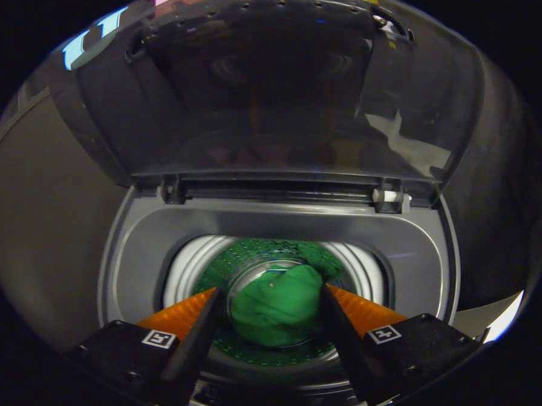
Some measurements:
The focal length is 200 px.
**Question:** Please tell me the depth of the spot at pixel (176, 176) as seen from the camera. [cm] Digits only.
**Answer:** 22.8

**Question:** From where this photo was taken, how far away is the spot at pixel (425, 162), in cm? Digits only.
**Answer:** 15.9

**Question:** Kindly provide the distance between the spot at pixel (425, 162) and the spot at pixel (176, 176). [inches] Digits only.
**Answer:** 11.7

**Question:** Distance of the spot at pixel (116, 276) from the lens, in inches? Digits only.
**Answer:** 6.8

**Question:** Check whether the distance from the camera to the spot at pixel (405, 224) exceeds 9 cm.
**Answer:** Yes

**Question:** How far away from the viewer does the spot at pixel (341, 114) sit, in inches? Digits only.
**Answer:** 5.5

